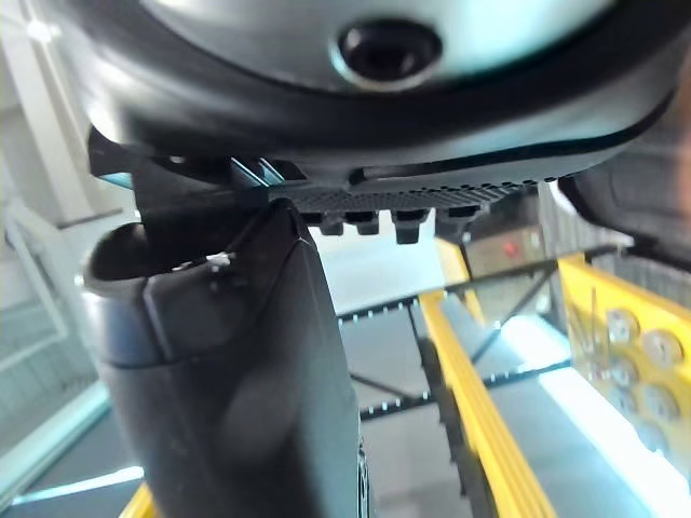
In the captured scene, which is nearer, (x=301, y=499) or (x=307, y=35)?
(x=307, y=35)

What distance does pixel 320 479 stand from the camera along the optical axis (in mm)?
68

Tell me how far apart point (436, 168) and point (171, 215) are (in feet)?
0.18

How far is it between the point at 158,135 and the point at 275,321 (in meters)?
0.04

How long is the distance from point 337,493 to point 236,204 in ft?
0.22

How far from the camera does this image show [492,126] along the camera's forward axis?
5.5 centimetres

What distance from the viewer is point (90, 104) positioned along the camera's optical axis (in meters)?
0.06

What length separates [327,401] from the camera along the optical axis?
0.07 metres

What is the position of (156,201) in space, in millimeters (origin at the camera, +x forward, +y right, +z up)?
(65, -39, 13)

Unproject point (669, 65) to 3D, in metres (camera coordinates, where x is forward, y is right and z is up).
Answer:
(0.051, 0.051, 0.032)

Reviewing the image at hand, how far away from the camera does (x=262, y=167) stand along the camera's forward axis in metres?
0.07

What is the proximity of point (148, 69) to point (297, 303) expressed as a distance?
4.5cm

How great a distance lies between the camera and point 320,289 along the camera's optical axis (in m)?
0.08

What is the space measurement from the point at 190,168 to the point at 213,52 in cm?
2.4

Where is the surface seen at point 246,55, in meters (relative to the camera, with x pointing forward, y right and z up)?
(0.047, -0.015, 0.031)

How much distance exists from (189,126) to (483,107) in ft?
0.16

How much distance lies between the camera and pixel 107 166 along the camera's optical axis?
68 millimetres

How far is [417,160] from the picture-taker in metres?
0.06

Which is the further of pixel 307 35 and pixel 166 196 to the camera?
pixel 166 196

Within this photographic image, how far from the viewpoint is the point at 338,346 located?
0.09m
